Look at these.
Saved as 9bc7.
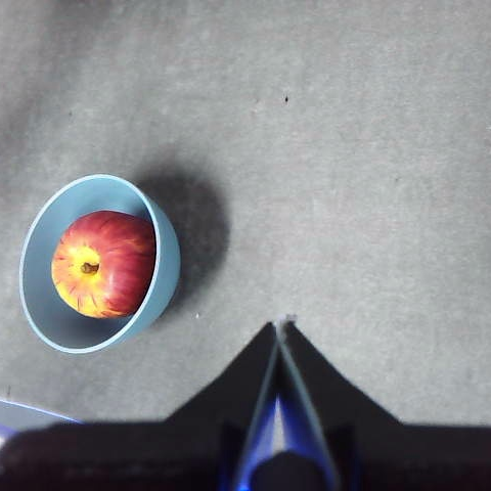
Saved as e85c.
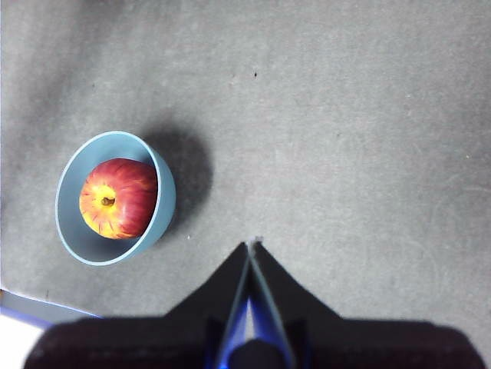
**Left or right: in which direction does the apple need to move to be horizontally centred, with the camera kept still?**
right

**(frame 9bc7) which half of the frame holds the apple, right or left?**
left

